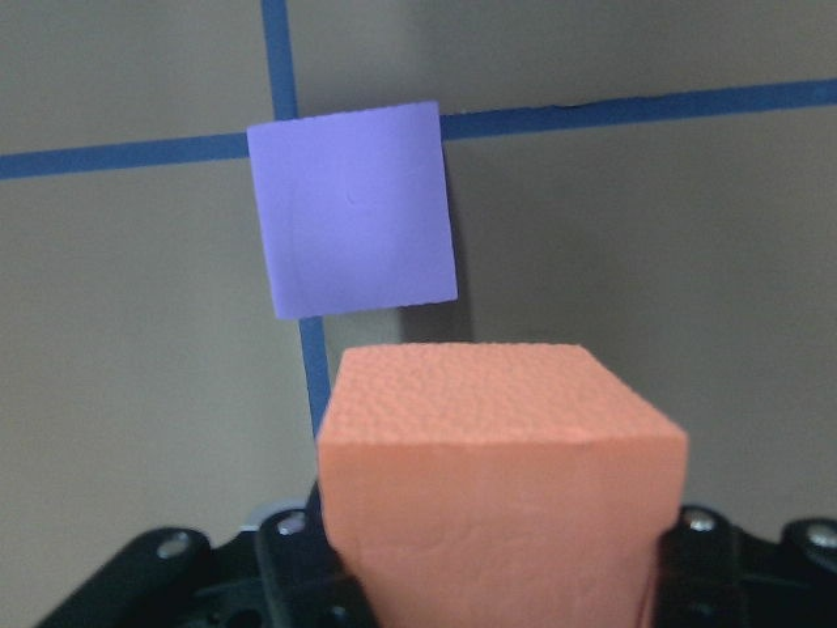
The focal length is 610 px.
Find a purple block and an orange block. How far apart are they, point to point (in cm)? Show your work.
Purple block: at (349, 183), depth ≈ 18.6 cm
Orange block: at (501, 483), depth ≈ 9.6 cm
Gap across the image ≈ 7.5 cm
Depth gap = 18.6 - 9.6 = 9.0 cm
Distance = sqrt(gap across the image^2 + depth gap^2) = sqrt(7.5^2 + 9.0^2) = 11.7 cm
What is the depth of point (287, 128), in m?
0.183
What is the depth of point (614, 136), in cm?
24.0
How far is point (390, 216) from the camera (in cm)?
18.7
